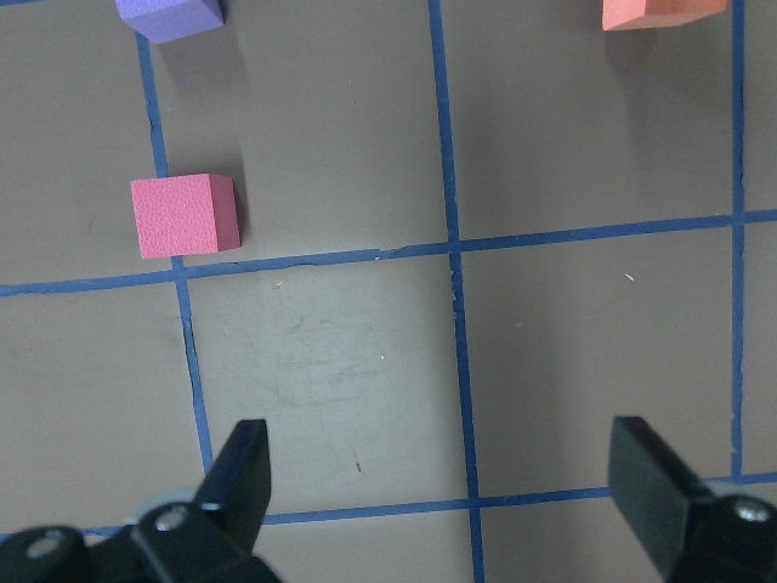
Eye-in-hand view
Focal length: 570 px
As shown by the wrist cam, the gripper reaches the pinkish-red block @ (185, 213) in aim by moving up.
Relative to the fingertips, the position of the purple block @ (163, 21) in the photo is higher.
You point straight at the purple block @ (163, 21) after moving 7.6 inches to the left and 7.1 inches up.
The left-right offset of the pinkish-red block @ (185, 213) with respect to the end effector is 7.0 inches to the left.
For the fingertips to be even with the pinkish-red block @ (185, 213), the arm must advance 10.9 inches.
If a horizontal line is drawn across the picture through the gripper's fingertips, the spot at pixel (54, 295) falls above it.
